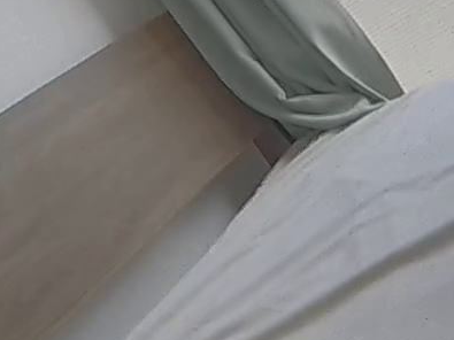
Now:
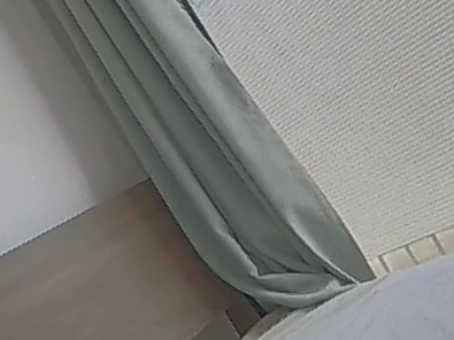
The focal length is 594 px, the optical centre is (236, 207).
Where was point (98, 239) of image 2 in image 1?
[121, 74]
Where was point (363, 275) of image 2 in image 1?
[393, 92]
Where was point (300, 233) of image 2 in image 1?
[326, 53]
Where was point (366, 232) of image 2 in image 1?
[392, 52]
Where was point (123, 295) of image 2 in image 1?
[151, 129]
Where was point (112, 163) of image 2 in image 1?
out of view
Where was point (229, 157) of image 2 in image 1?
out of view
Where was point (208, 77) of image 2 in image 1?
out of view
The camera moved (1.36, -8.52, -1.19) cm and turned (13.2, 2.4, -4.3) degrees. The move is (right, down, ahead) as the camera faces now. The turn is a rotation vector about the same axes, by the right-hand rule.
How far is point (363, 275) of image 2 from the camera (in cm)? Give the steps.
In image 1: (393, 92)
Lens distortion: too large to triangulate
Depth by eye ≈ 143.3 cm
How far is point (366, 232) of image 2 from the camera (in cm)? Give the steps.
In image 1: (392, 52)
Lens distortion: too large to triangulate
Depth by eye ≈ 144.1 cm
